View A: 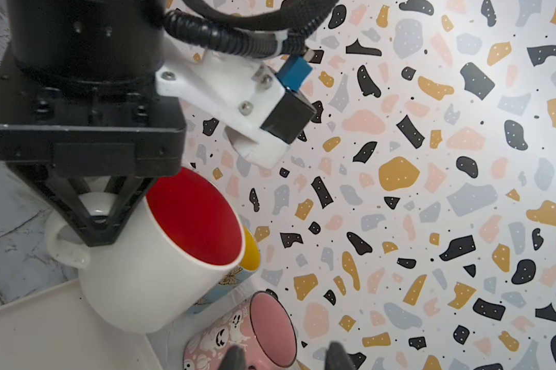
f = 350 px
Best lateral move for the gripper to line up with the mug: left.
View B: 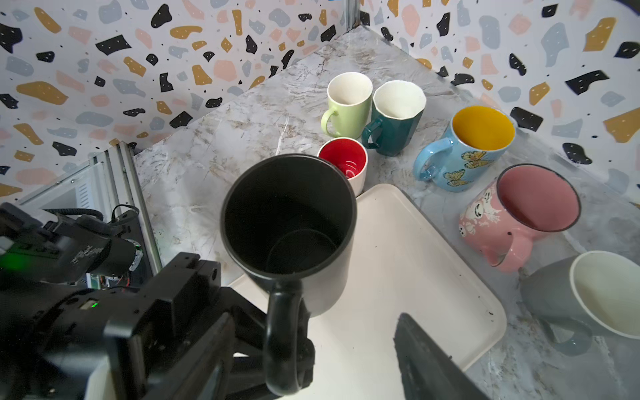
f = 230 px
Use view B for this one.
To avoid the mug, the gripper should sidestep left.
